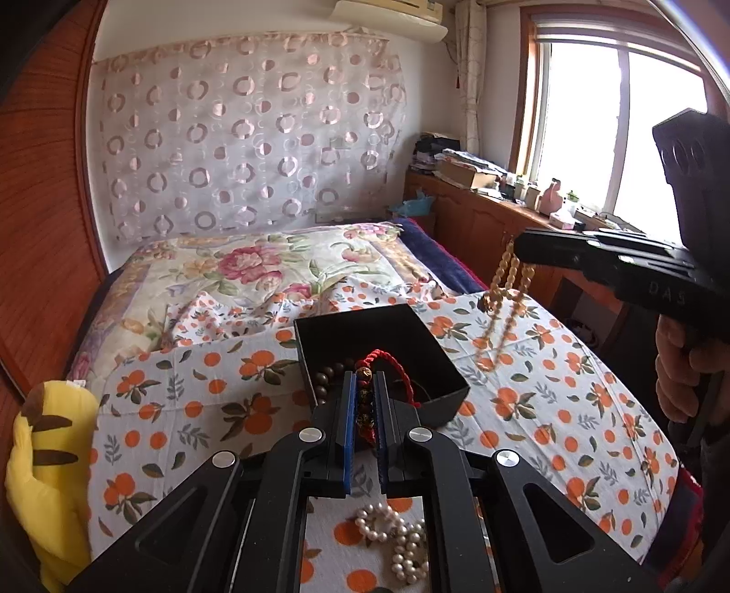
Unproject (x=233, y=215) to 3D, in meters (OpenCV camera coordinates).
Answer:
(-0.952, -0.686, 1.796)

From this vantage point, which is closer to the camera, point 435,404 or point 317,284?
point 435,404

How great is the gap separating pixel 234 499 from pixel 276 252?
1.154 meters

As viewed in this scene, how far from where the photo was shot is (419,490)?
2.61 inches

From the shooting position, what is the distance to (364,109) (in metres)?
1.680

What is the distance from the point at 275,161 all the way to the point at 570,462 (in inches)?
82.66

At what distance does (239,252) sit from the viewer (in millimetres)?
1114

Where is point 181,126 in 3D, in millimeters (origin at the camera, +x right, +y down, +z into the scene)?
(-1205, -1216, 1251)

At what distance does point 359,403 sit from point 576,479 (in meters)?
0.264

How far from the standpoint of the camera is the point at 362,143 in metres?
1.837

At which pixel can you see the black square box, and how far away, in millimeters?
(378, 337), 313 millimeters

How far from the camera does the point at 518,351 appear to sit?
0.345m

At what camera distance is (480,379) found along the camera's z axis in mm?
302

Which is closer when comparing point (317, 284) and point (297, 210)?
point (317, 284)

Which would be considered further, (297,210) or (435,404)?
(297,210)

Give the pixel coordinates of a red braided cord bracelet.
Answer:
(388, 365)

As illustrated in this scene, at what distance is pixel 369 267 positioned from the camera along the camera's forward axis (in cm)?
108.0

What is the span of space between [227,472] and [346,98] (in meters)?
2.187

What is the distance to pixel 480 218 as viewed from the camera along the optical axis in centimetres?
156.5
